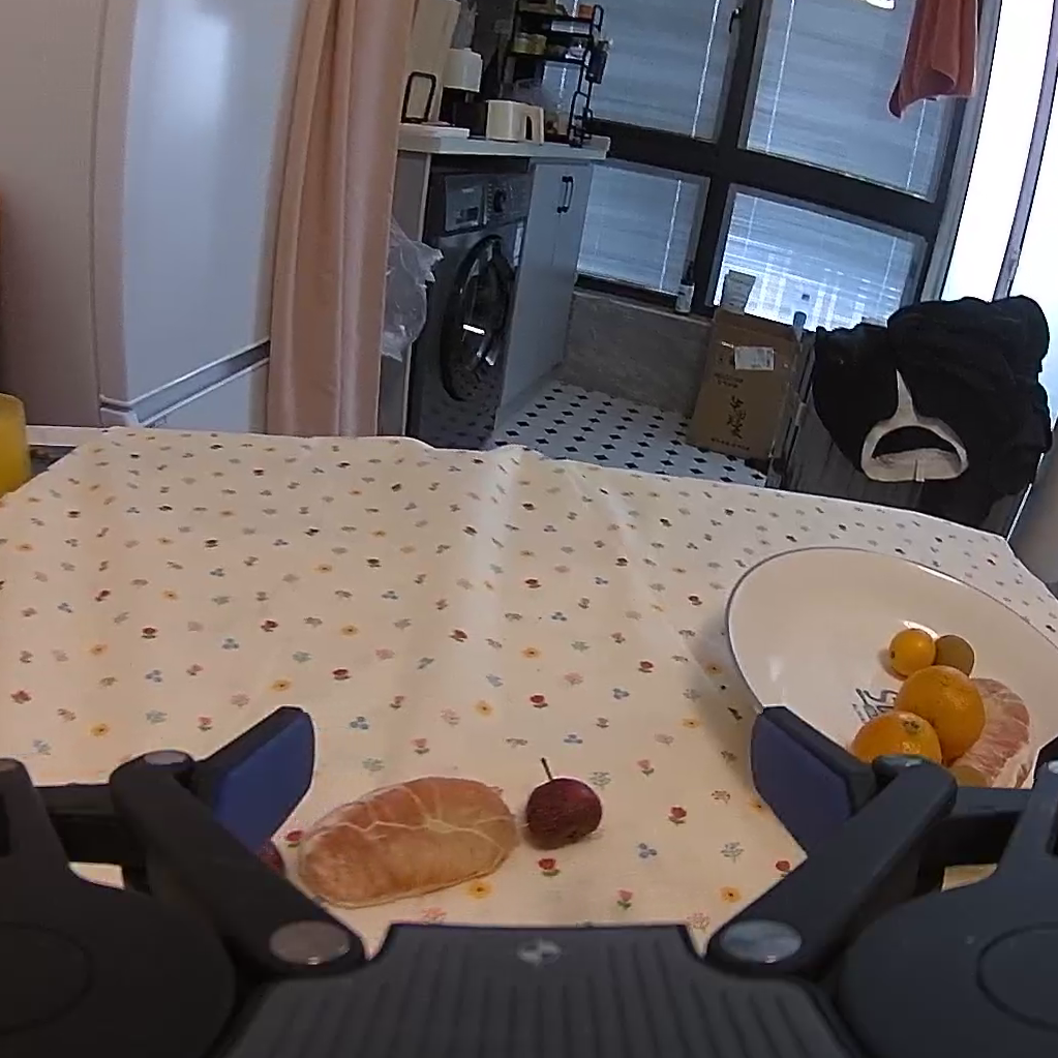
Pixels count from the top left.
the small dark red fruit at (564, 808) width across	0.026 metres.
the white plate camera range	0.374 metres.
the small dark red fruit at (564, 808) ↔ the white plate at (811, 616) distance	0.188 metres.
